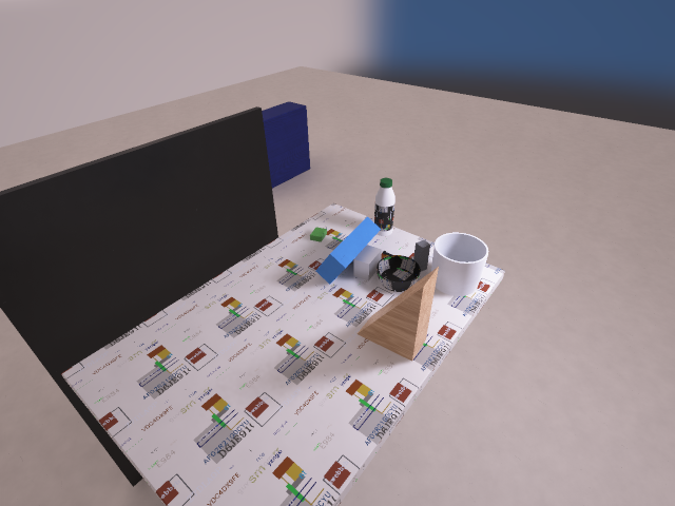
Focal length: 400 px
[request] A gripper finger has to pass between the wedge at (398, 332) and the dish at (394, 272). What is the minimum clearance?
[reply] 8 centimetres.
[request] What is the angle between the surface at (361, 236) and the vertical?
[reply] 57 deg.
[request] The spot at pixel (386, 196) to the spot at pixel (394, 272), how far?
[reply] 19 centimetres.
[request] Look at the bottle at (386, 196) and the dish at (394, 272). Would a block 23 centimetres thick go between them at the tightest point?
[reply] No.
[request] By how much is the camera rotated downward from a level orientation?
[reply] 37 deg.
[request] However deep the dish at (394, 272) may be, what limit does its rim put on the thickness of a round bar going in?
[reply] 9 centimetres.
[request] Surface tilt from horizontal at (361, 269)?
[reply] 90 deg.
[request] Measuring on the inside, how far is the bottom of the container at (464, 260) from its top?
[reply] 9 centimetres.
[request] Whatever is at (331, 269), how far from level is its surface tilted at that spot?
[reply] 90 deg.
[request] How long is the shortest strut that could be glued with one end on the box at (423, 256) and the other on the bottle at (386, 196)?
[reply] 14 centimetres.
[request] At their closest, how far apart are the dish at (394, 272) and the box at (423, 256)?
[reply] 1 centimetre.
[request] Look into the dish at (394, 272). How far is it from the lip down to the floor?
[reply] 3 centimetres.
